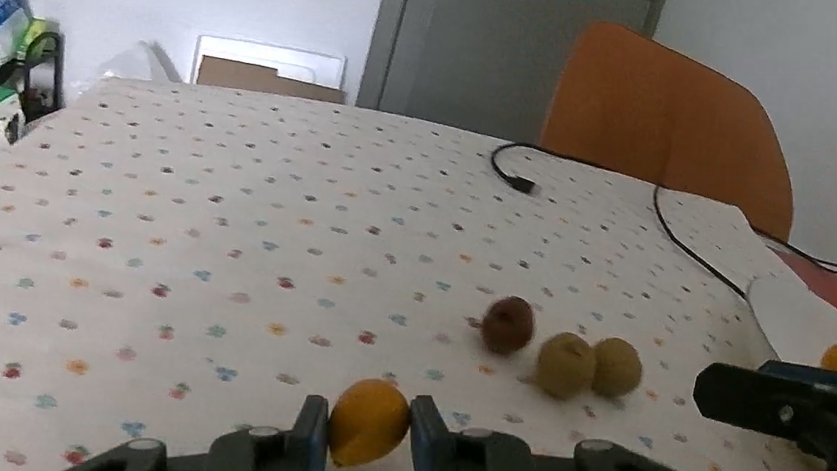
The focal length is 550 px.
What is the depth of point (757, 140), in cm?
69.1
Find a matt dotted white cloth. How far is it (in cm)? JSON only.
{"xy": [176, 264], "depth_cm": 23.8}
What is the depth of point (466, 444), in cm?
10.5
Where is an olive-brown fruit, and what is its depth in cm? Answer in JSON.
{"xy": [617, 360], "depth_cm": 22.7}
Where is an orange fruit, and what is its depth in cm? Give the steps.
Location: (371, 413)
Edge pixels: (368, 379), (368, 462)
Size in pixels = 462 - 379 = 83 px
Real size ≈ 2.3 cm
Depth = focal length * real size / size in pixels = 550 * 2.3 / 83 = 15.2 cm
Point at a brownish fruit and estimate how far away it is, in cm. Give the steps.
Location: (506, 331)
Edge pixels: (506, 297), (506, 354)
Size in pixels = 354 - 297 = 57 px
Real size ≈ 2.5 cm
Depth = focal length * real size / size in pixels = 550 * 2.5 / 57 = 24.1 cm
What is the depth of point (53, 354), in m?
0.176
